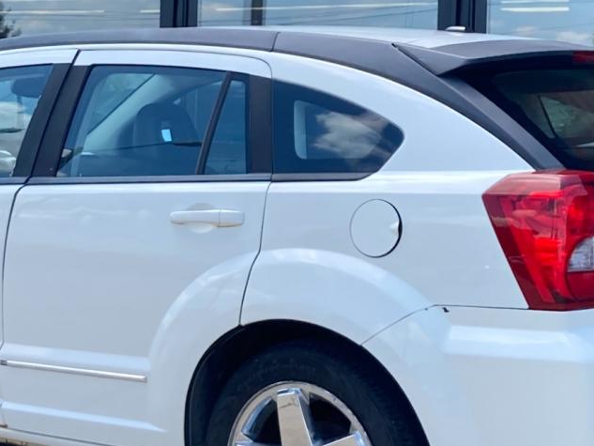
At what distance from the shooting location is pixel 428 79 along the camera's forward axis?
4.30m

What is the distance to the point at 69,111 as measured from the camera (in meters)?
5.00

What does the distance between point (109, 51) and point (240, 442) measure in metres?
1.44

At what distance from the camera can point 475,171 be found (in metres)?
4.10

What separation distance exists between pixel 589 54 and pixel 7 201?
1964 mm

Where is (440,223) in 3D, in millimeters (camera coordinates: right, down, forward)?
(392, -1, 4071)

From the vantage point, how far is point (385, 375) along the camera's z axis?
421 cm

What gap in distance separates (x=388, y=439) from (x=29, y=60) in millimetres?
1978

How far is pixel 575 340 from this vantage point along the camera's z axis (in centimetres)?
393

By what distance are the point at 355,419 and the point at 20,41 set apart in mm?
1967

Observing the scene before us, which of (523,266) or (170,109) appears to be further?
(170,109)

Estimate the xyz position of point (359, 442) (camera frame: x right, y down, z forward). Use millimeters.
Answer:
(174, 613, 4199)

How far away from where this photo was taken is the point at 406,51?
4415mm

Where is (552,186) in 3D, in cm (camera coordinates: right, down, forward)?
(68, -10, 396)

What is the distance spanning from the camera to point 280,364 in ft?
14.3

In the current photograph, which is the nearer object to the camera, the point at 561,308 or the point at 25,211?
the point at 561,308

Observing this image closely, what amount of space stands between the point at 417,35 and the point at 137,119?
0.95m

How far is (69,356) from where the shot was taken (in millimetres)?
4767

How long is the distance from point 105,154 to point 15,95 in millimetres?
533

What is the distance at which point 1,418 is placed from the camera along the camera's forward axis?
4.97m
